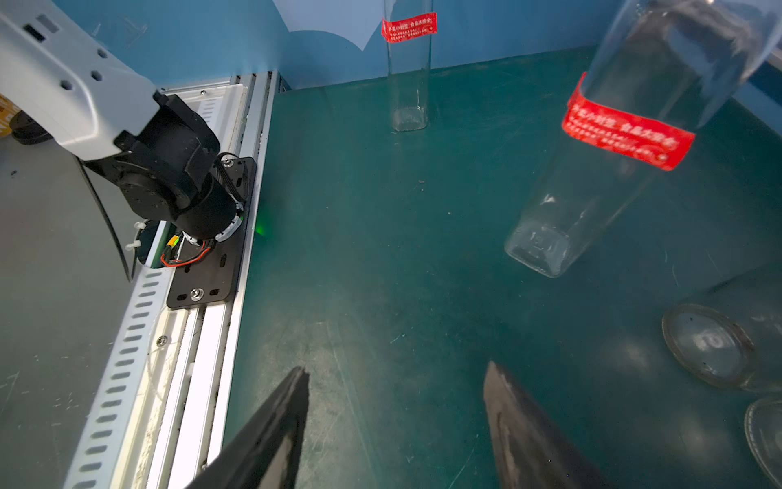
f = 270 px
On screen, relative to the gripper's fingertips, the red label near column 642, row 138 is higher.
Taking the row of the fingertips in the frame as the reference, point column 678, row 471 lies below it.
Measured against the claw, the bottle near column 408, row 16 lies right.
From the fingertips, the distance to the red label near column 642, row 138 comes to 16.5 centimetres.
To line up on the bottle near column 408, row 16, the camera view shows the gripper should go up.
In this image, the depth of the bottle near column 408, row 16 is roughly 30.0 centimetres.
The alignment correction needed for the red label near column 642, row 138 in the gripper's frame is 12.7 centimetres to the right and 6.4 centimetres up.
